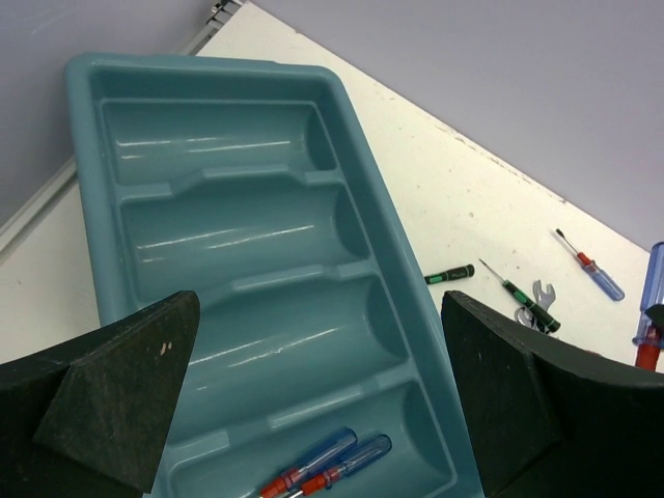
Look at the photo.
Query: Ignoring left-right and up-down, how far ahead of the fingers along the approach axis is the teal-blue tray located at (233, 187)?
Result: 23.6 centimetres.
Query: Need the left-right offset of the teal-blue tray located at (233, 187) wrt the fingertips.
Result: 9.7 centimetres left.
